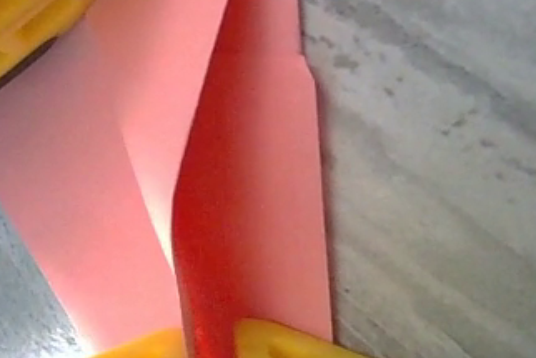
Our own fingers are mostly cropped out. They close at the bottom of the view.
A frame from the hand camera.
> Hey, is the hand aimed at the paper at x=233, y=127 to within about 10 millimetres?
No.
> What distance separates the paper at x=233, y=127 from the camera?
Around 87 millimetres.
